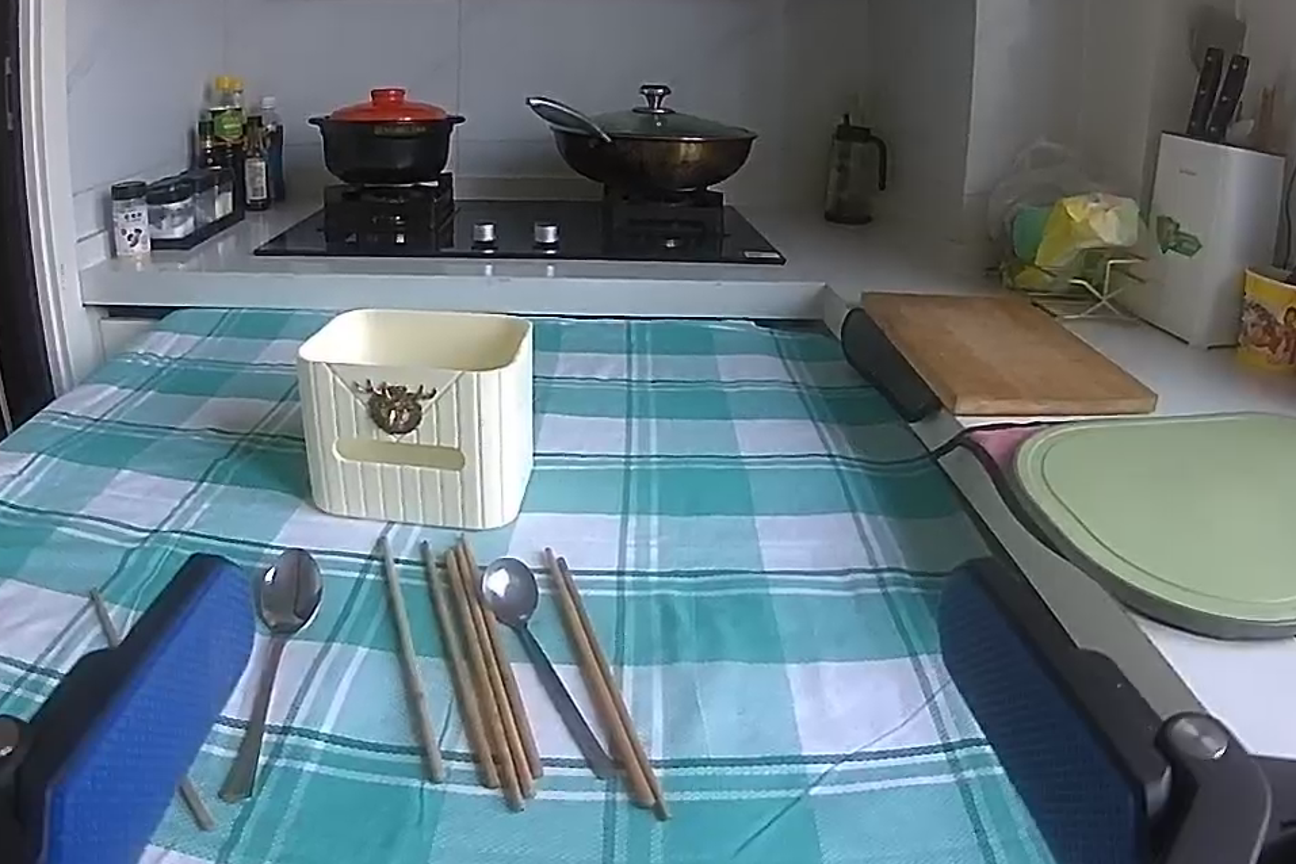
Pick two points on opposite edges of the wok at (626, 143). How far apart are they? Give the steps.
Real size: about 31.3 cm
Edge pixels: (553, 143), (754, 143)
Size in the image = 754 - 553 = 201 px
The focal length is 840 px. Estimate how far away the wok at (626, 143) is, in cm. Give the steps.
Distance from the camera = focal length * real size / size in the image = 840 * 31.3 / 201 = 130.8 cm
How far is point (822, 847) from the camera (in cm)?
32.1
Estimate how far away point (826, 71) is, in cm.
154.0
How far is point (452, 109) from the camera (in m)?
1.563
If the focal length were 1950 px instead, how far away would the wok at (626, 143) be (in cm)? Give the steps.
Distance from the camera = focal length * real size / size in the image = 1950 * 31.3 / 201 = 303.7 cm
